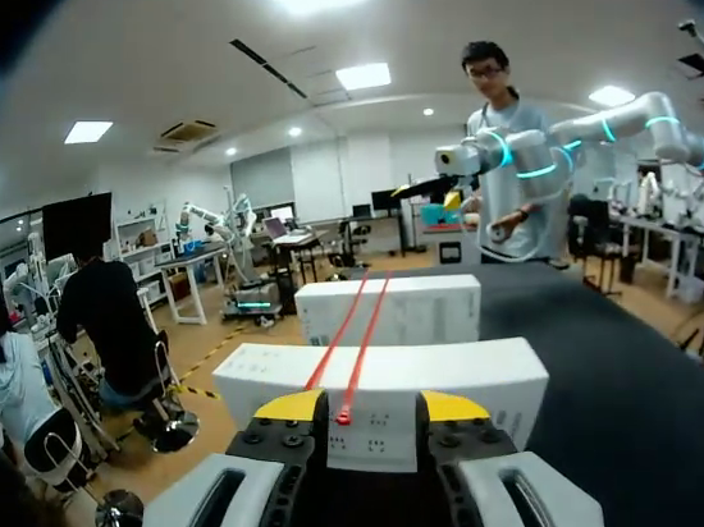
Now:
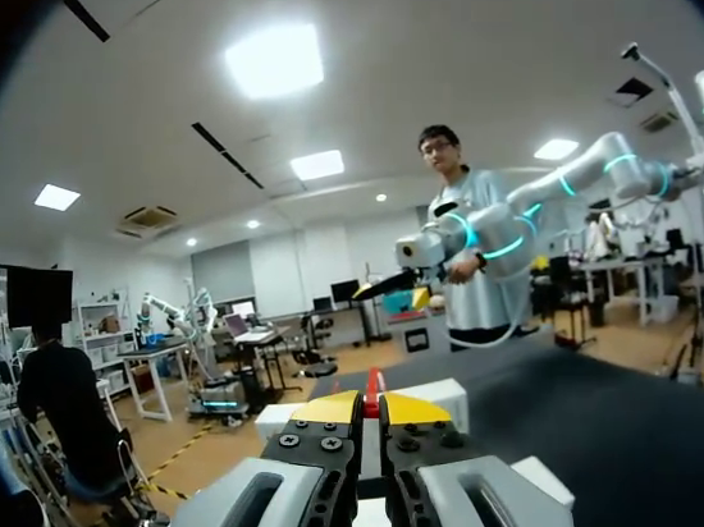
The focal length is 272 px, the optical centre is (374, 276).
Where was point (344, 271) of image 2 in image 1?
[386, 180]
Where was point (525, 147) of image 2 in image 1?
[579, 89]
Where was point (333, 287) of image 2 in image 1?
[373, 195]
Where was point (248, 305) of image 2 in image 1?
[288, 209]
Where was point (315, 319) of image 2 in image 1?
[353, 225]
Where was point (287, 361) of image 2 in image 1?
[322, 265]
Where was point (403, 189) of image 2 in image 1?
[450, 106]
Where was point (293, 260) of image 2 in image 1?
[335, 166]
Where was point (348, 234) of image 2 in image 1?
[392, 144]
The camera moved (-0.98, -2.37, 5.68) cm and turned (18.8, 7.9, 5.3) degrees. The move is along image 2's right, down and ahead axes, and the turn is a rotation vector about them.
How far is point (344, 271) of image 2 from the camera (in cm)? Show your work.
Same point in image 1: (386, 180)
Lens distortion: small
With the camera's turn undone = (386, 180) rotated by (-18.8, -7.9, -5.3) degrees = (344, 274)
Shift in y = 274 - 271 = 3 px, too small to triangulate
Depth by eye ≈ 510.0 cm
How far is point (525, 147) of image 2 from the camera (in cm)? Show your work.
Same point in image 1: (579, 89)
Lens distortion: too large to triangulate
Depth by eye ≈ 338.9 cm
